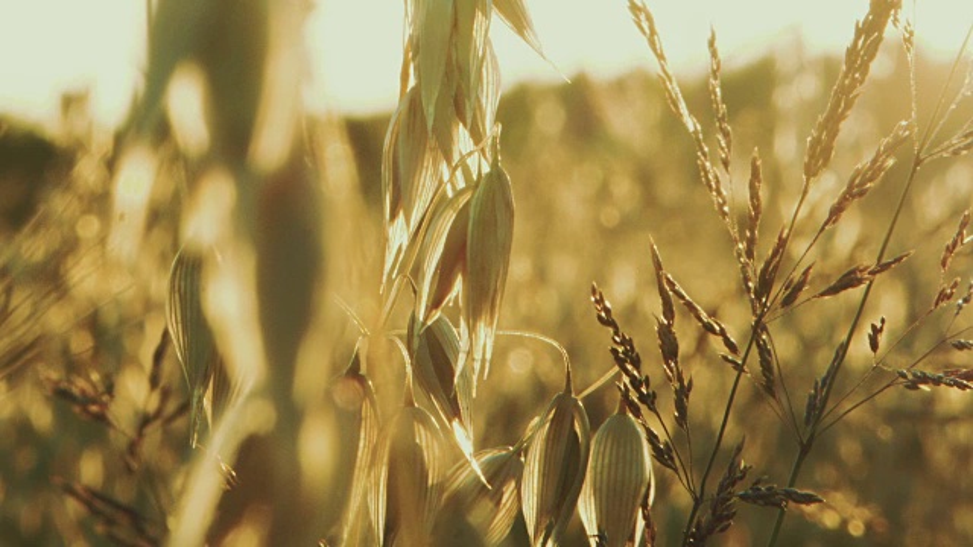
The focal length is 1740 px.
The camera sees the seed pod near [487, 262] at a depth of 0.18 m.
